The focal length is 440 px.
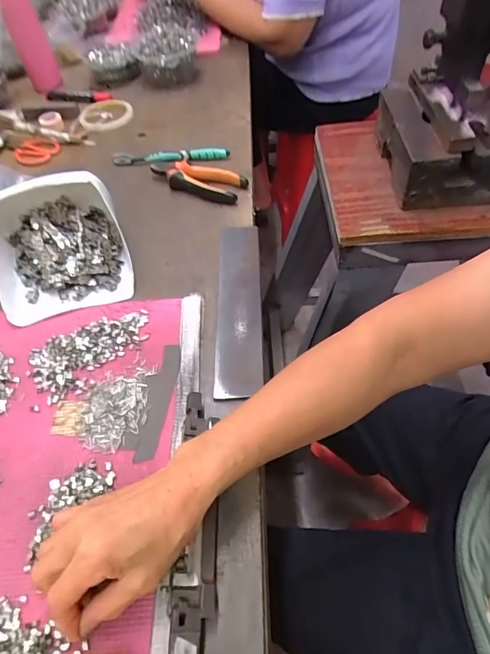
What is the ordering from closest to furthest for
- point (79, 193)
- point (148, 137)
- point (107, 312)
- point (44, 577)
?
1. point (44, 577)
2. point (107, 312)
3. point (79, 193)
4. point (148, 137)

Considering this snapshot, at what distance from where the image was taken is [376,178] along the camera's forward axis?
67.6 cm

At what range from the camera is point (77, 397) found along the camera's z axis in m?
0.430

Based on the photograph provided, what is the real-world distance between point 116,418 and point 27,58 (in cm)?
81.7

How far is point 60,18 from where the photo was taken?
0.959 meters

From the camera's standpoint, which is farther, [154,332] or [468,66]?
[468,66]

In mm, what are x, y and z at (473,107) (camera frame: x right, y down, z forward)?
(295, -283, 559)

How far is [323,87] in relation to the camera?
1128 mm

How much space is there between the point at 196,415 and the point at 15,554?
0.179 metres

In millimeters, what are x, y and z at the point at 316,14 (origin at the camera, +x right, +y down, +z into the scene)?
(160, -699, 957)

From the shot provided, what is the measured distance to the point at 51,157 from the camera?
729 millimetres

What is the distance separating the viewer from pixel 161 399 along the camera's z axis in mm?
425

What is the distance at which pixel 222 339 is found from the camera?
0.466m

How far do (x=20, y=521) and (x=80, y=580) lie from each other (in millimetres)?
121

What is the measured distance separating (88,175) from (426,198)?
1.485 feet

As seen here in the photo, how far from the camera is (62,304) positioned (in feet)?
1.670

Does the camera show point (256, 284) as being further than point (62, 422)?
Yes

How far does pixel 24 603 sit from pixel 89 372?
0.198m

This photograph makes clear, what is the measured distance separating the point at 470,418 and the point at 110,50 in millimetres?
915

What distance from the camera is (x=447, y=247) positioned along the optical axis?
626 millimetres

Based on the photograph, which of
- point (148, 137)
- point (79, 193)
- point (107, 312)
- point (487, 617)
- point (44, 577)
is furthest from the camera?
point (148, 137)

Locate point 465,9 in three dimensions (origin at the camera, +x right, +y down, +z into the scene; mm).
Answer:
(255, -367, 498)

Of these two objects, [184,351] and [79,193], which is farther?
[79,193]
